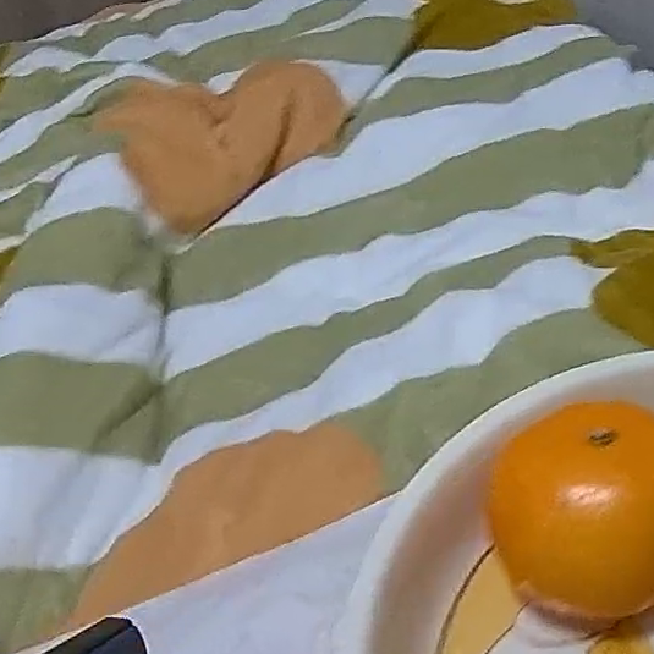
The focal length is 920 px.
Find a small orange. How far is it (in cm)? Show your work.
Position in the image: (598, 501)
Edge pixels: (550, 413), (647, 607)
Apparent size = √((647 - 550)² + (607 - 413)²) = 217 px
True size ≈ 5.5 cm
Distance = focal length × true size / apparent size = 920 × 5.5 / 217 = 23.3 cm
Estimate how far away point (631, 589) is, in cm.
22.1
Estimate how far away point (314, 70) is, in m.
0.769
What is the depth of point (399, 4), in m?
0.891
